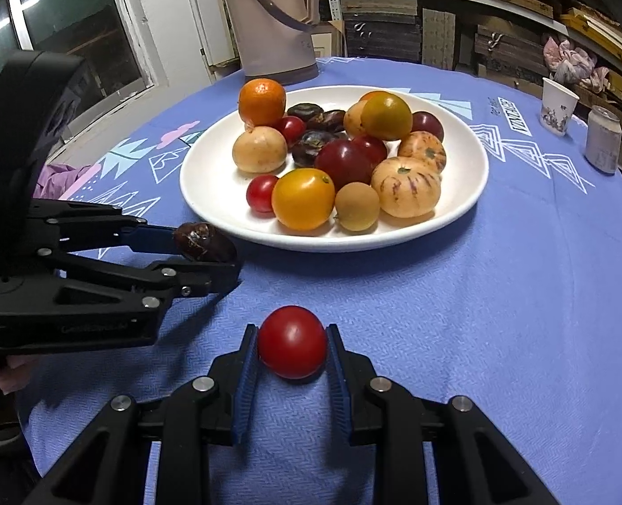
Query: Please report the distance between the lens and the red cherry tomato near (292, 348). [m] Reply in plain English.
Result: About 0.102 m.
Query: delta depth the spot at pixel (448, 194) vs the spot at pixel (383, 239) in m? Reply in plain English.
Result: Estimated 0.048 m.
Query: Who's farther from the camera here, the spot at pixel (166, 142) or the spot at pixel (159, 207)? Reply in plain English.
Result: The spot at pixel (166, 142) is more distant.
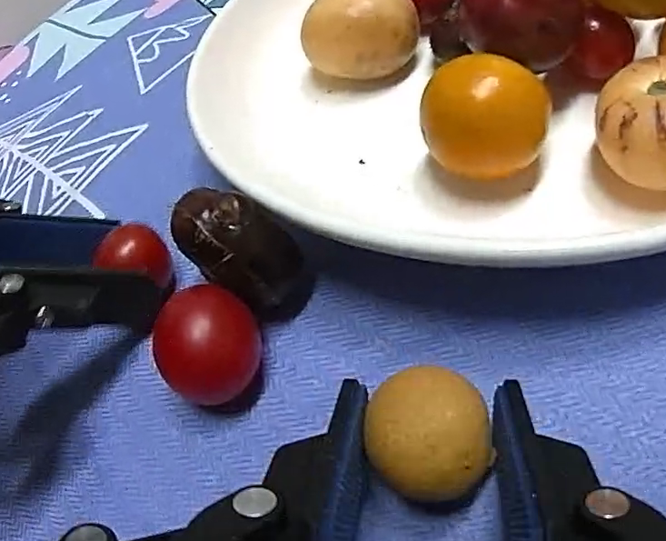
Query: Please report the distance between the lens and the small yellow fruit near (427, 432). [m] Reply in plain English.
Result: About 0.104 m.
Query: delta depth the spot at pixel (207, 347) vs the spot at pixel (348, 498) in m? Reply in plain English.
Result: Estimated 0.040 m.
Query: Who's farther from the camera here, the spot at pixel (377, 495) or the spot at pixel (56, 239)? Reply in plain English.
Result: The spot at pixel (56, 239) is more distant.
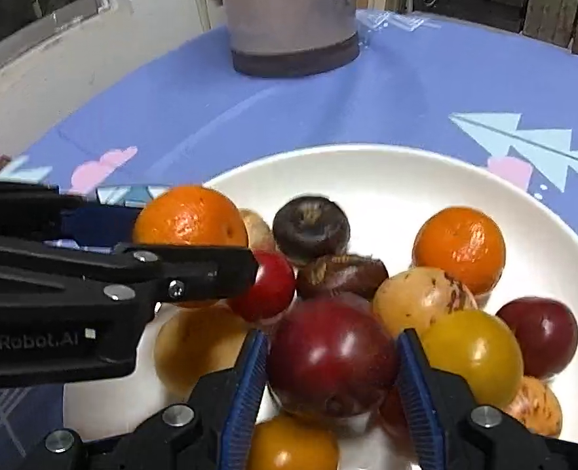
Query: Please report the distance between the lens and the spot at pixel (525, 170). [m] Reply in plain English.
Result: About 0.260 m.
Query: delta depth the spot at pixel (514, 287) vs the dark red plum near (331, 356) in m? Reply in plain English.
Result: Estimated 0.080 m.
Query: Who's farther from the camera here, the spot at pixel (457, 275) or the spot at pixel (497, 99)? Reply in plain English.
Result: The spot at pixel (497, 99) is more distant.
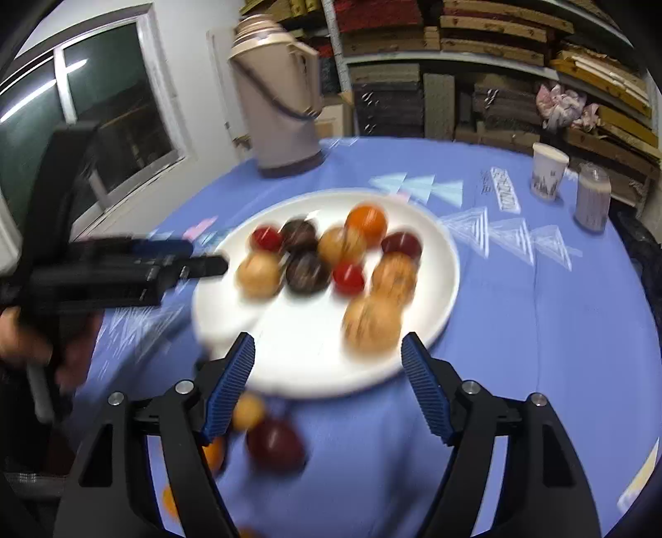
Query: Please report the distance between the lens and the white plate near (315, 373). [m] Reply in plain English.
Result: About 0.178 m.
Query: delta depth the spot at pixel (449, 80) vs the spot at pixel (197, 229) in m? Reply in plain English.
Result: Estimated 0.470 m.
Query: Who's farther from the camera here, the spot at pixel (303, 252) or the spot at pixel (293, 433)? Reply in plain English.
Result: The spot at pixel (303, 252) is more distant.
